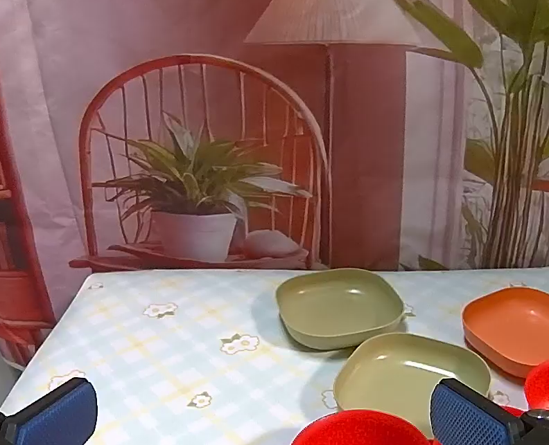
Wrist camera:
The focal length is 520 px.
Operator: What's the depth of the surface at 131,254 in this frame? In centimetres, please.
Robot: Approximately 87.8 centimetres.
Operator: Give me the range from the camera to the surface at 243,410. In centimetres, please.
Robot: Approximately 49.2 centimetres.
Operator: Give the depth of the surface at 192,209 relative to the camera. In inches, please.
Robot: Approximately 32.4 inches.
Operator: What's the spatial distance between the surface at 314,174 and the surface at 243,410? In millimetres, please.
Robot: Approximately 398 millimetres.
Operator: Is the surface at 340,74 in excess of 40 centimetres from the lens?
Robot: Yes.
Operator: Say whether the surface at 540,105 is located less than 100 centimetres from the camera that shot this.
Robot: Yes.
